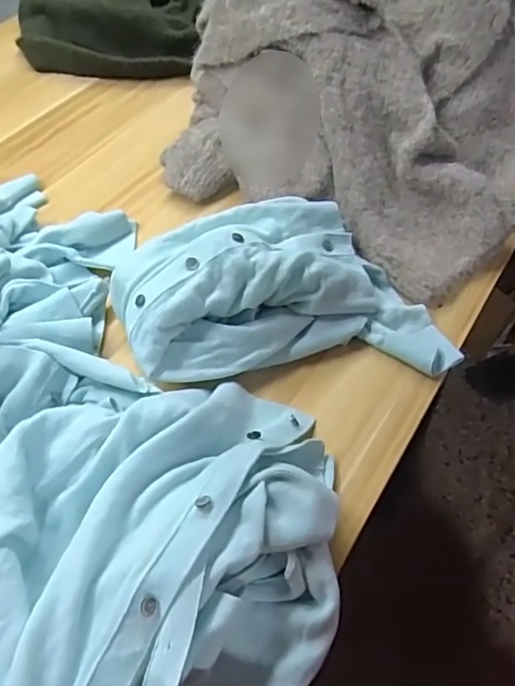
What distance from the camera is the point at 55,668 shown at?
348 mm

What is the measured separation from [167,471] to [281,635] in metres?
0.140

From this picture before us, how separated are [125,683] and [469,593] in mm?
882

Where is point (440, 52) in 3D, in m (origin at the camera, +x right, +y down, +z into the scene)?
(0.220, -0.350, 0.690)

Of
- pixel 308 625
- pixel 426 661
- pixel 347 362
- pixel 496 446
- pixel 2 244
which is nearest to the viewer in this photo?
pixel 308 625

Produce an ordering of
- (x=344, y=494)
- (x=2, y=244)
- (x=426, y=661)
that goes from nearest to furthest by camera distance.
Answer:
(x=344, y=494)
(x=2, y=244)
(x=426, y=661)

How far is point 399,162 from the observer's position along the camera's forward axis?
2.059ft

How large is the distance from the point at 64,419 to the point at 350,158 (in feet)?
1.315

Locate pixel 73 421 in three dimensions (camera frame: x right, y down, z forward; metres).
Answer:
(-0.140, 0.060, 0.438)

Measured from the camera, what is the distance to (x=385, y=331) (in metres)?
0.556

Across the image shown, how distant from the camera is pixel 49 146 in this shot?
81.0 centimetres

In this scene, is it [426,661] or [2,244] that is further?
[426,661]

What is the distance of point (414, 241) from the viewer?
63.1 cm

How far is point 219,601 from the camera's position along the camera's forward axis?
37.7 centimetres

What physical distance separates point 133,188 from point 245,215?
0.219 metres

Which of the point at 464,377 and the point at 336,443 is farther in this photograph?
the point at 464,377

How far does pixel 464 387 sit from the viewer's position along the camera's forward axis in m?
1.336

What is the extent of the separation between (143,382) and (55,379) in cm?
8.0

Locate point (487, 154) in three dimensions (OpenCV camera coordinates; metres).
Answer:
(0.279, -0.228, 0.694)

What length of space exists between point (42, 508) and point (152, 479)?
3.28 inches

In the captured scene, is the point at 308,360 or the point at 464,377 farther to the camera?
the point at 464,377

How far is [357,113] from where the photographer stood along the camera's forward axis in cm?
63.0

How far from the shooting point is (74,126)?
841 millimetres
